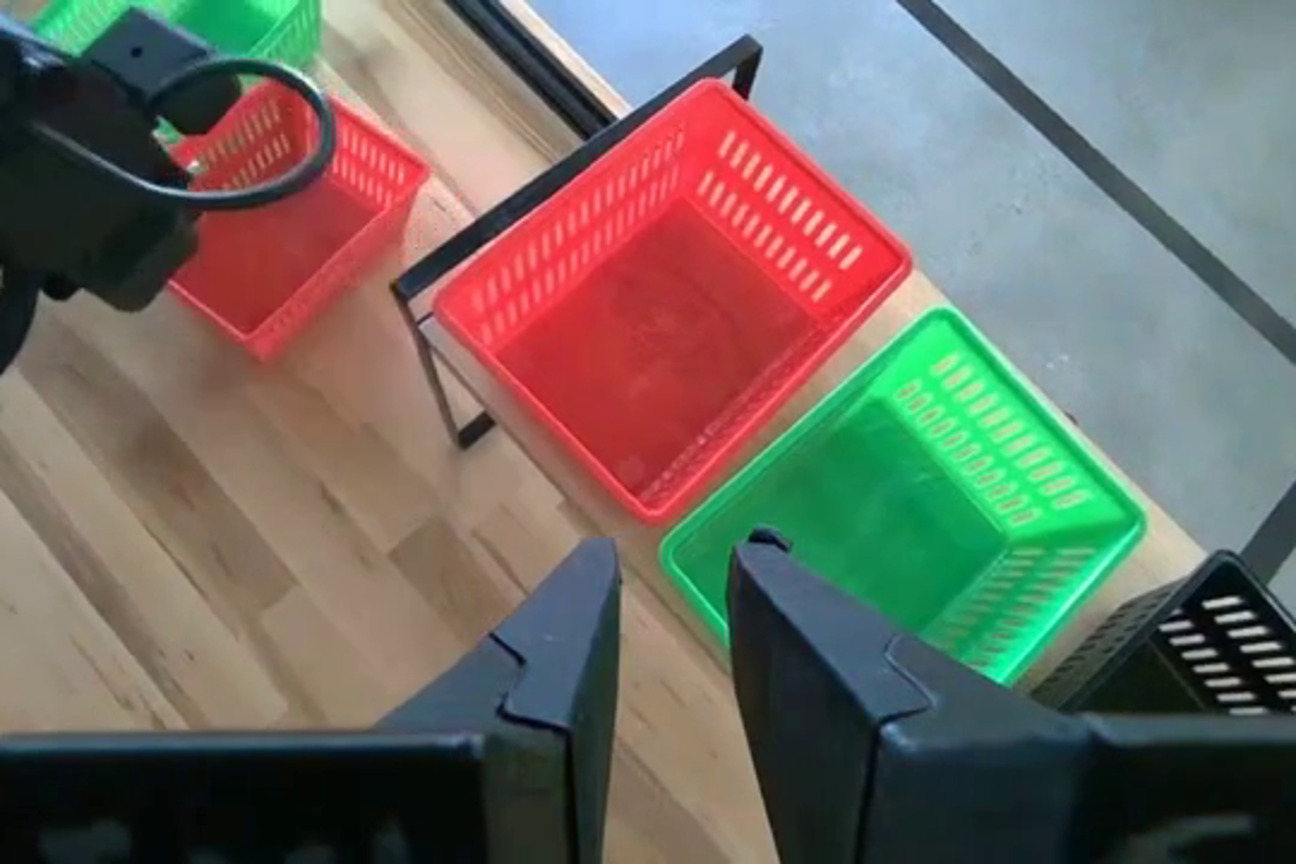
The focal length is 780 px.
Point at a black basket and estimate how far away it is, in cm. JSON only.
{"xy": [1201, 649], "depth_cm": 30.9}
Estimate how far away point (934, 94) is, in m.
1.768
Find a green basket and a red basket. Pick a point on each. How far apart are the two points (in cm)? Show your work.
Green basket: at (934, 490), depth ≈ 34.0 cm
Red basket: at (656, 303), depth ≈ 35.0 cm
Difference across the image ≈ 14.7 cm
Depth difference = 35.0 - 34.0 = 1.0 cm
Total distance = sqrt(difference across the image^2 + depth difference^2) = sqrt(14.7^2 + 1.0^2) = 14.7 cm
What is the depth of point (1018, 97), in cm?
180.3
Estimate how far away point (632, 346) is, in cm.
34.3
